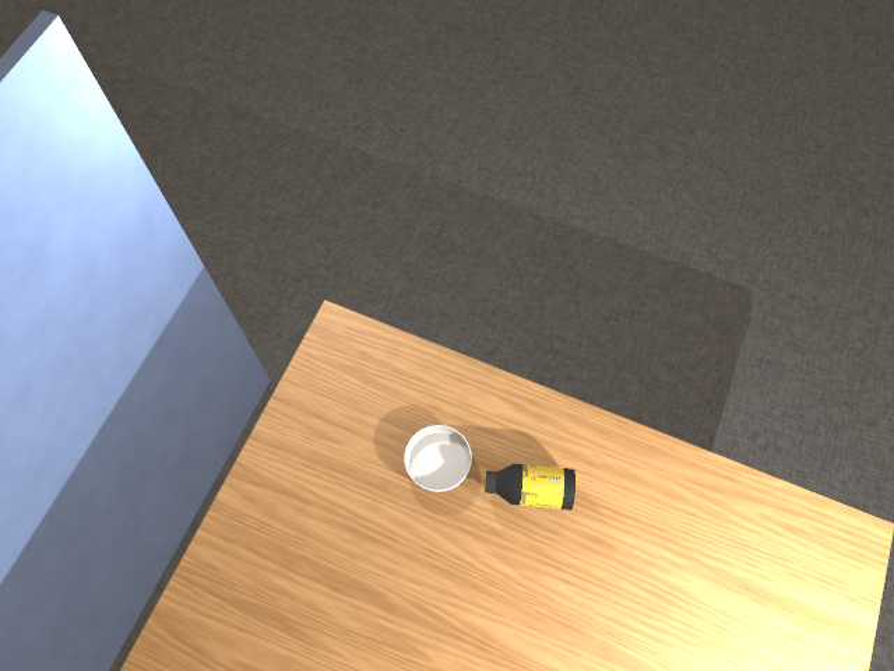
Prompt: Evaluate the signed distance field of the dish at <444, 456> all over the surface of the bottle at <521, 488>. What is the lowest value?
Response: ~0.023 m

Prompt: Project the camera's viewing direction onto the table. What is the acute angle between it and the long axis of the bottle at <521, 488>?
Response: ~85 deg

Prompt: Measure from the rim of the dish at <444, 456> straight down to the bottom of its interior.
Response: ~0.017 m

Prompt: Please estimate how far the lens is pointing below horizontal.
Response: ~66 deg

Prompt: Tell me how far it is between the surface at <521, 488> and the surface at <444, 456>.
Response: ~0.124 m

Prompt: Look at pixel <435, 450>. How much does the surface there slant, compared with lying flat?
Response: ~0 deg

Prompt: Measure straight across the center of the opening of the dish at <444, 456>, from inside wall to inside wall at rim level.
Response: ~0.090 m

